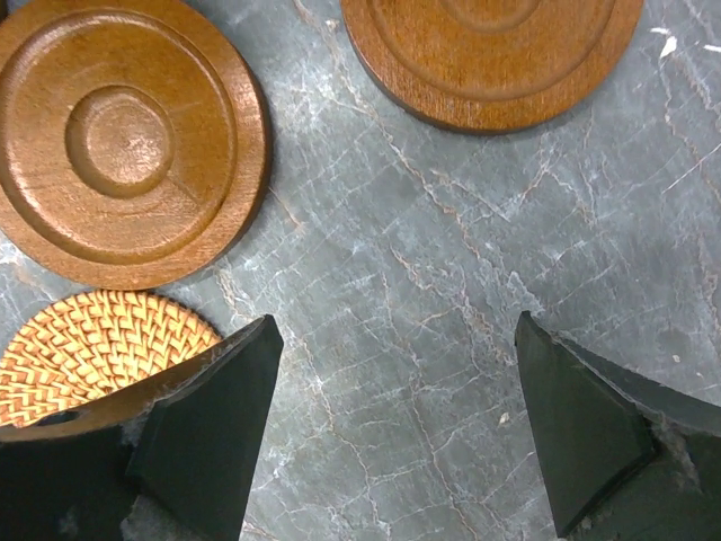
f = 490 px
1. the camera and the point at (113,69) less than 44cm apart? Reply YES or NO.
YES
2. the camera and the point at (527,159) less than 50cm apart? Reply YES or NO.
YES
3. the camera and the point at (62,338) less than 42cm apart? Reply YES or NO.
YES
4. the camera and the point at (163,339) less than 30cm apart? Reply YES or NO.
YES
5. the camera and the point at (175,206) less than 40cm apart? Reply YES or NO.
YES
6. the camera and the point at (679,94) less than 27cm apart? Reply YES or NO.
YES
